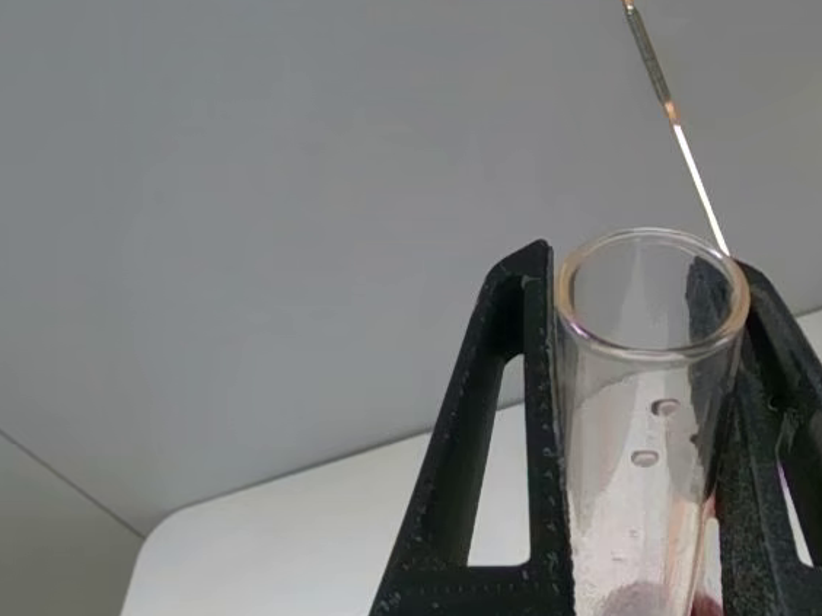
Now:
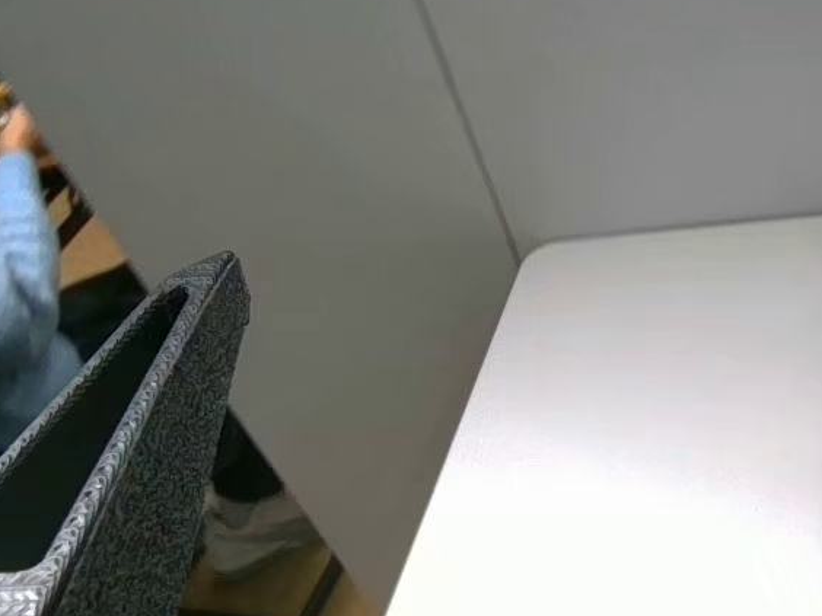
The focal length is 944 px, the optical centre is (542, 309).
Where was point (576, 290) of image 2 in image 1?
[203, 600]
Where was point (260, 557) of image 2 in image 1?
out of view
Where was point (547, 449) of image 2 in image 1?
out of view
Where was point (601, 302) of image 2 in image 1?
out of view
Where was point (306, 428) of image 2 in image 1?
out of view
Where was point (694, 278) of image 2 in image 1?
[345, 555]
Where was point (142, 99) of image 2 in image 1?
out of view
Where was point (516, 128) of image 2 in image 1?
[55, 406]
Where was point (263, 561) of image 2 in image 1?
out of view
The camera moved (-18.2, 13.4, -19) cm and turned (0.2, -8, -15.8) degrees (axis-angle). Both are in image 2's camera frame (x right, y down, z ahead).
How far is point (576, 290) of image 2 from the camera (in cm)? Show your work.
Same point in image 1: (203, 600)
Lens distortion: small
With the camera's turn undone = (203, 600) rotated by (-0.2, 8, 15.8) degrees = (281, 509)
Disparity in x = 281 - 576 = -295 px
Pixels from centre = 281 - 542 = -261 px
Depth = (focal length · move right - pixels from centre · move ahead) / disparity = (944 · (-18.2) - (-261) · (-19)) / (-295) = (-17180.8 - 4959) / (-295) = -22139.8 / (-295) = 75.1 cm
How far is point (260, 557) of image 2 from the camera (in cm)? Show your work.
Same point in image 1: out of view, so can't triangulate
Depth ≈ 195.6 cm
